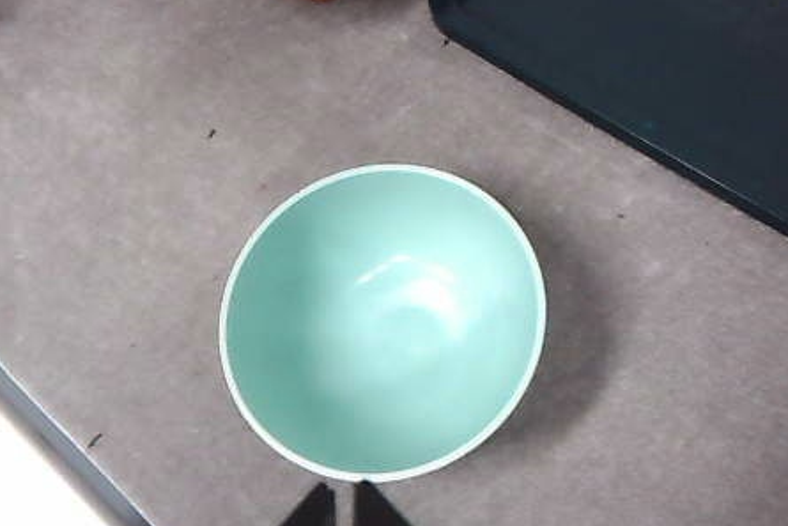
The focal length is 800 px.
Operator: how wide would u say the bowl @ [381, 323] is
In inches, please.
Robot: Around 4.9 in
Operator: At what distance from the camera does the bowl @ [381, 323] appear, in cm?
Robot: Around 34.4 cm
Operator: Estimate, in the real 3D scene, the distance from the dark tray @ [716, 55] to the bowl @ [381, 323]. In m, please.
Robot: Around 0.180 m
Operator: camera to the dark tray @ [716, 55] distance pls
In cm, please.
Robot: Around 33.8 cm
